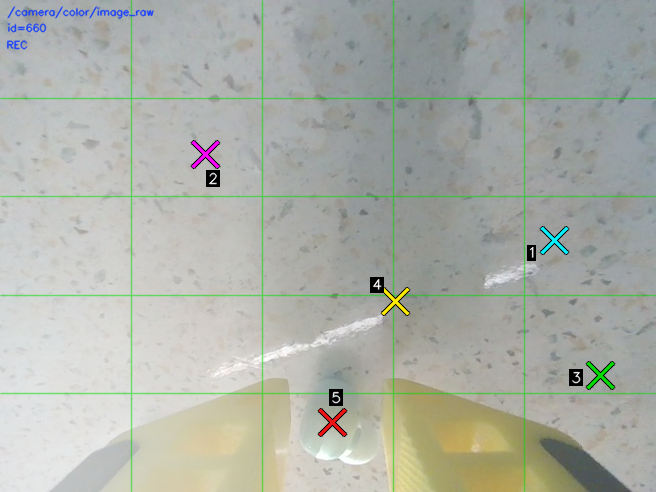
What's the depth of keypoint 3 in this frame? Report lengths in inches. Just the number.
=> 3.8
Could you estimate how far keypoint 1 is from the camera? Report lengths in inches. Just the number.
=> 3.3
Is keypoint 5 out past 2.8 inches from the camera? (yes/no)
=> yes
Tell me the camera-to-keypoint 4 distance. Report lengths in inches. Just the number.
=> 3.7
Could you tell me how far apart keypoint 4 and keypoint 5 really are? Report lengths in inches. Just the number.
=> 1.3
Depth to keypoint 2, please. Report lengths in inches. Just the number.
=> 3.3
